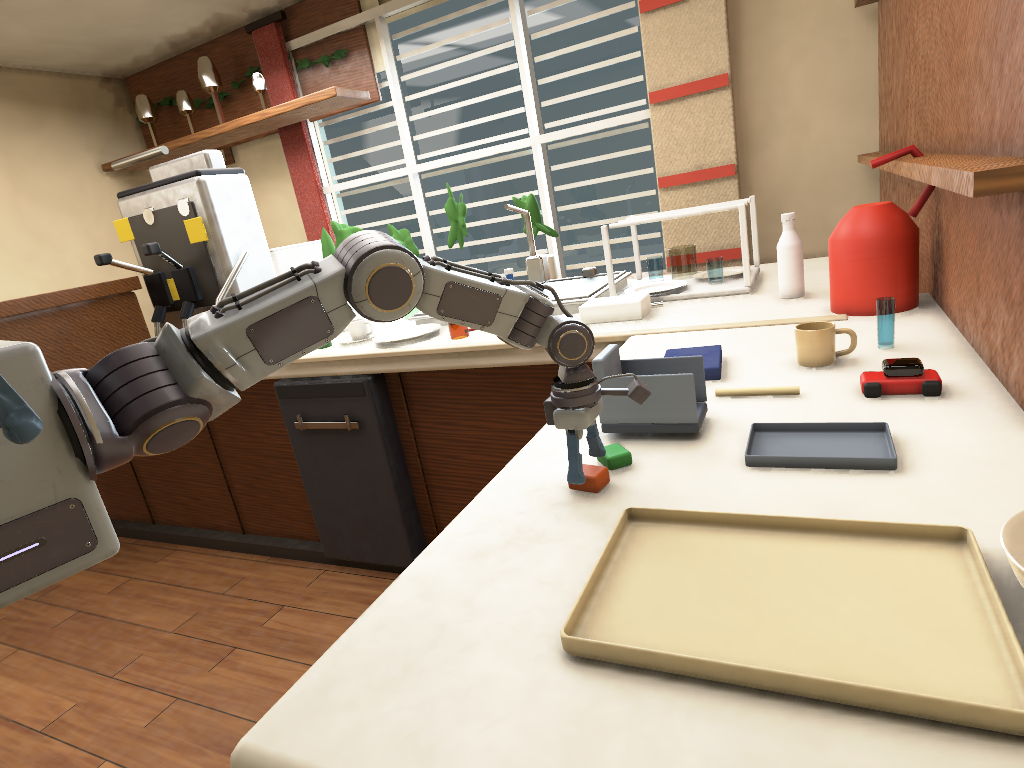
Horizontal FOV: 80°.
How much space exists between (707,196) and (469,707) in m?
2.79

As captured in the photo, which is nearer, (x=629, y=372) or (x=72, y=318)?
(x=629, y=372)

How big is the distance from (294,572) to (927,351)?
2454 mm

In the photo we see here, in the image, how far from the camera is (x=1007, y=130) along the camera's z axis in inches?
34.60

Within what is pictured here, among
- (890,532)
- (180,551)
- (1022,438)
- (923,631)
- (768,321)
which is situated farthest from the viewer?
(180,551)

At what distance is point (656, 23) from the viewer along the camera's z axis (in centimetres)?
273.0

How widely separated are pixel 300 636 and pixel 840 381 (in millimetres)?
1985

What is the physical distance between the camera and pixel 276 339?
2.038ft

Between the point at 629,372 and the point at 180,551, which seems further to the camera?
the point at 180,551

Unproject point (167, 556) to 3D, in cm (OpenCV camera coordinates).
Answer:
(-170.7, 85.5, 302.0)

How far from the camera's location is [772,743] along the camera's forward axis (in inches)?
17.35

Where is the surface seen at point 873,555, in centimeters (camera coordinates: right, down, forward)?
(36.3, 17.2, 61.3)

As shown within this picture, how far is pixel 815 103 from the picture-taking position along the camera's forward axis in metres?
2.70

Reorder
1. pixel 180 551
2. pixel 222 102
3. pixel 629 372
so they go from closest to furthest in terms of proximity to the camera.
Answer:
pixel 629 372
pixel 180 551
pixel 222 102

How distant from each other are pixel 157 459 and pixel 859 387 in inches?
124.28

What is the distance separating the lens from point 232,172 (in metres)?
2.69

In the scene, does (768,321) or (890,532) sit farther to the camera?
(768,321)

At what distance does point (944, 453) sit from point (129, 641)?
9.019ft

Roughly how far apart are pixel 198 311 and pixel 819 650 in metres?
2.91

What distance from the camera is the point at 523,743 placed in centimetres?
47.9

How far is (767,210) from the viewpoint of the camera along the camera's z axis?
2.92m

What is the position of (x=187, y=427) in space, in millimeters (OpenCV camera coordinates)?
(-320, 43, 602)

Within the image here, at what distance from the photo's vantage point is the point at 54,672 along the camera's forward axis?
7.446 feet
